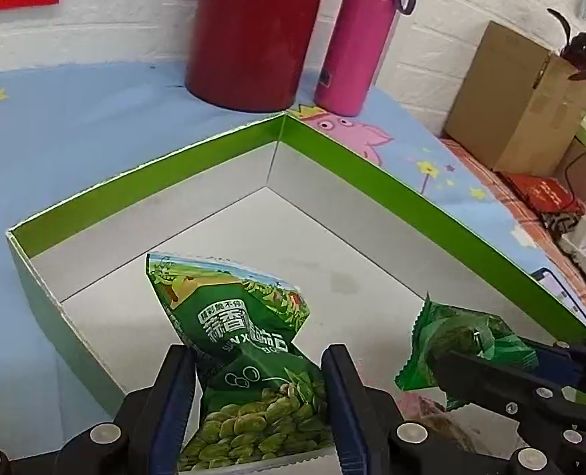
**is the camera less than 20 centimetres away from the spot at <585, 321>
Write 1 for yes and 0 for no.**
0

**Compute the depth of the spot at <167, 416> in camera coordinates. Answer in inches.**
Around 3.3 inches.

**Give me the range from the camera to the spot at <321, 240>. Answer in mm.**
Around 304 millimetres.

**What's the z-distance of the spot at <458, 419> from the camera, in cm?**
Around 22.1 centimetres.

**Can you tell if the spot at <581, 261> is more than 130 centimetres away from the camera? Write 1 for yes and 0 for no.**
0

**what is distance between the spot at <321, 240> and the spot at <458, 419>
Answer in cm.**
Around 16.0 centimetres.

